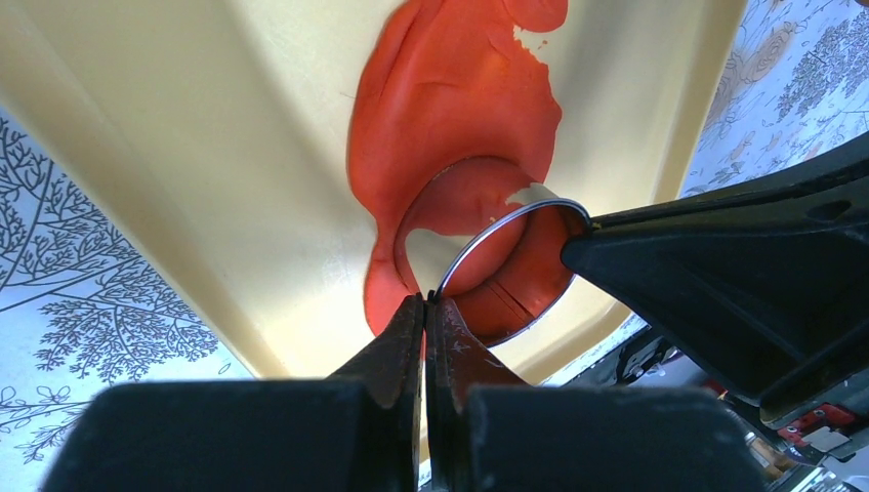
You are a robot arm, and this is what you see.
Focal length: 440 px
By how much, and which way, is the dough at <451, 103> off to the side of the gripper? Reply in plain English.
For the fingers to line up with the dough at <451, 103>, the hand should shift 0.7 cm to the right.

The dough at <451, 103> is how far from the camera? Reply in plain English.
The distance between the camera and the dough at <451, 103> comes out to 13.9 cm.

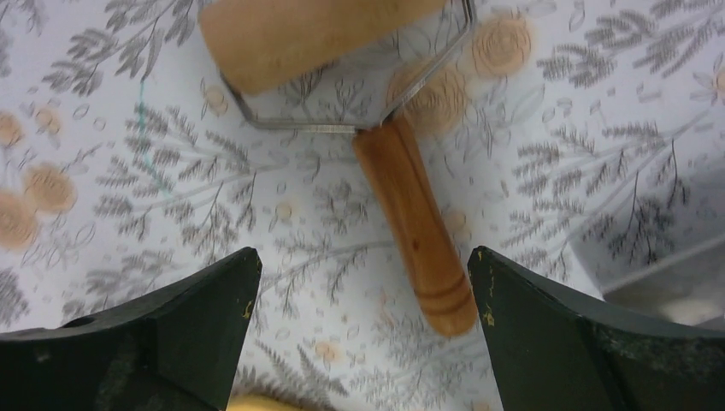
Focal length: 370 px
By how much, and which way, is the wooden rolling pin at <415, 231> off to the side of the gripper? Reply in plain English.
For the fingers to line up with the wooden rolling pin at <415, 231>, the hand should shift 2.4 cm to the right.

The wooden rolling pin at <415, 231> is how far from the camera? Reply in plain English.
The distance between the camera and the wooden rolling pin at <415, 231> comes out to 17.6 cm.

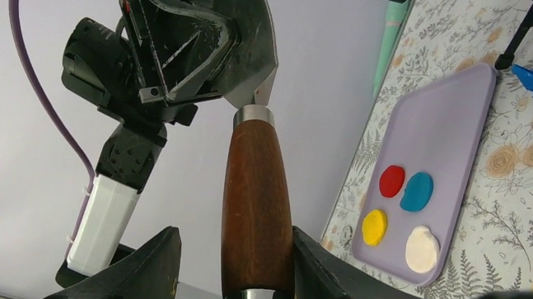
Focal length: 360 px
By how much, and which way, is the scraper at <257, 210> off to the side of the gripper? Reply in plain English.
For the fingers to line up with the scraper at <257, 210>, the hand should shift 0.9 cm to the right.

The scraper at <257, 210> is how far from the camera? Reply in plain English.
The distance between the camera and the scraper at <257, 210> comes out to 12.3 cm.

